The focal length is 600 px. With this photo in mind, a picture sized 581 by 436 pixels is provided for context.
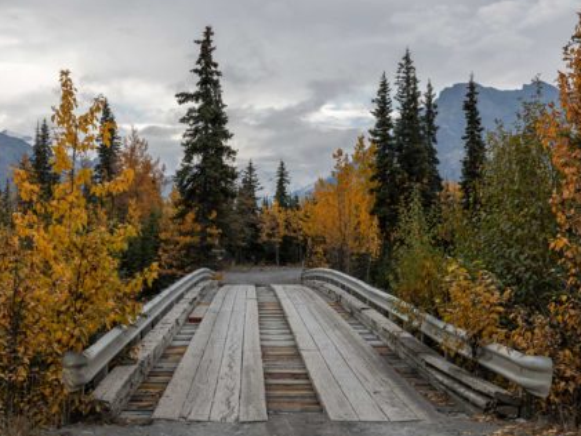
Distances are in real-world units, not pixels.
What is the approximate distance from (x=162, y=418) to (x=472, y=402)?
323 centimetres

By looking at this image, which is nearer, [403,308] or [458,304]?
[458,304]

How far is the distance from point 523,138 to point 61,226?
21.9 feet

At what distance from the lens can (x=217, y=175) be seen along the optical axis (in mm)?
34333

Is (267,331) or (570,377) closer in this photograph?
(570,377)

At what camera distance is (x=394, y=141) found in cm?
4311

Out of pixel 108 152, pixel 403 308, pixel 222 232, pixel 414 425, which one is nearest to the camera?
pixel 414 425

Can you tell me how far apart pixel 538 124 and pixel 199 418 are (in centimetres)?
543

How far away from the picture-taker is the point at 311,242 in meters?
49.9

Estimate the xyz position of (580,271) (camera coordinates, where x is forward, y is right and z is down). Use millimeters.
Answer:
(7515, 3591, 657)

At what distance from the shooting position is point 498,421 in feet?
19.9

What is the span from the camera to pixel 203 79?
1375 inches

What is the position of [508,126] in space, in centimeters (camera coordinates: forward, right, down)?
(1080, 392, -165)

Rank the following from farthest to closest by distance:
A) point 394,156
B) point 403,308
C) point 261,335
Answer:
point 394,156
point 261,335
point 403,308

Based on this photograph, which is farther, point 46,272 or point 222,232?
point 222,232

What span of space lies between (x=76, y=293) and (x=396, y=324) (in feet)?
18.5

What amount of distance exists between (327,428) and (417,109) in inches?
1575

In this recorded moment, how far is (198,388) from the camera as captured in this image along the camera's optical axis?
7.03 meters

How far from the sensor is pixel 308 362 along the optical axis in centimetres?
830

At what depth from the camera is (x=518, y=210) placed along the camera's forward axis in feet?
27.2

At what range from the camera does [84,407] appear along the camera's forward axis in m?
5.81

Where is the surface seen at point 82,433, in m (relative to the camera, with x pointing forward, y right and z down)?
(5.59, -1.95, 2.02)

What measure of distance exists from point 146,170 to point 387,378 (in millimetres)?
46413
